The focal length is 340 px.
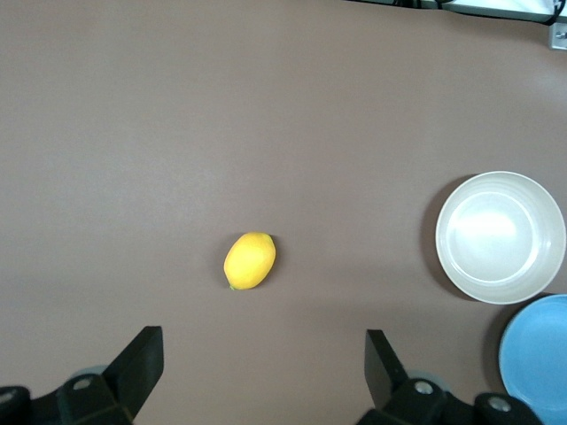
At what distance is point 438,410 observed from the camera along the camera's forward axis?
0.096 m

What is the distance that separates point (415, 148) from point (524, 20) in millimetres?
272

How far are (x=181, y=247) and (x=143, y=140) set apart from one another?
172 millimetres

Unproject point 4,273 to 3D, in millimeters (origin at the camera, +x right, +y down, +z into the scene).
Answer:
(-419, 85, 507)

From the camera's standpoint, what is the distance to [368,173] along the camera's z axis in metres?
0.526

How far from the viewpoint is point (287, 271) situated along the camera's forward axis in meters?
0.519

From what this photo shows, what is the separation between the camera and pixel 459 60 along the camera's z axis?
0.535 m

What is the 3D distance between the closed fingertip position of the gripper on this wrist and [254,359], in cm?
38.4

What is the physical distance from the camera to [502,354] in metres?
0.509

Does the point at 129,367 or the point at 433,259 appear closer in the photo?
the point at 129,367

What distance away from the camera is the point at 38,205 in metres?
0.510

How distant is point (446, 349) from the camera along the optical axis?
20.61 inches

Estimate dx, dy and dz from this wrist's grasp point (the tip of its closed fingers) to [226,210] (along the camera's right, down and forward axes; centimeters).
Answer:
(-8.0, -7.1, 35.4)

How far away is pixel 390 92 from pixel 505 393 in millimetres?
497

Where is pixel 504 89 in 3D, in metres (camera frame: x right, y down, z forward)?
(0.344, -0.199, 0.536)

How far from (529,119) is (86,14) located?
0.705 m

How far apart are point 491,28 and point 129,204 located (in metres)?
0.626

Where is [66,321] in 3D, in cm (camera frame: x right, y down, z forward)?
(-32.9, 15.7, 50.8)

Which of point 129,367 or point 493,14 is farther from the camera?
point 493,14

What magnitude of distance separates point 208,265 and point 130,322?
0.145 metres

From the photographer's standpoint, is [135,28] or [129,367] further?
[135,28]

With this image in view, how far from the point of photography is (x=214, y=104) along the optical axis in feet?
1.711

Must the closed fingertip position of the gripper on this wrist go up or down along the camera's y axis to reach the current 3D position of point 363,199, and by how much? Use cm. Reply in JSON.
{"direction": "up", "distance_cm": 8.8}

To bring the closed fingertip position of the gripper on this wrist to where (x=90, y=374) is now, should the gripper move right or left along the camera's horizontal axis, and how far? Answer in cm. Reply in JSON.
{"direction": "left", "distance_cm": 5.2}

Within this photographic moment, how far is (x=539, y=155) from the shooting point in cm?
53.5
